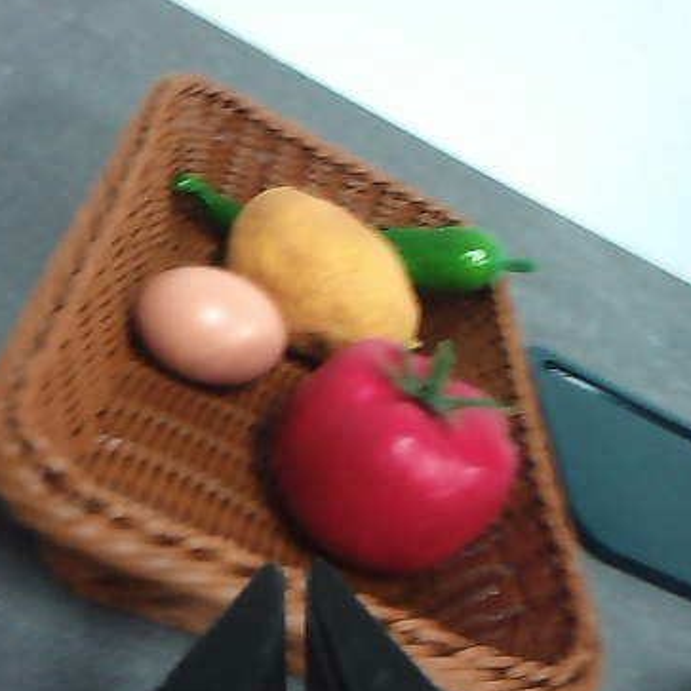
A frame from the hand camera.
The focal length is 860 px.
the pale egg at (212, 322) how wide
(Unit: inches) Answer: 2.3
Please identify which of the green pepper at (444, 256) and the tomato at (396, 459) is nearest the camera. Answer: tomato
distance camera the basket at (75, 438)
(Unit: inches) Answer: 11.1
Estimate depth: the pale egg at (212, 322). (Unit: inches) Answer: 12.5
What distance separates the orange-yellow fruit at (322, 267) from the camera? (Unit: inches) Answer: 13.9
How far would I have to move to get from the green pepper at (444, 256) to the pale egg at (212, 322) in a straight line? (Unit: inches) Answer: 5.7
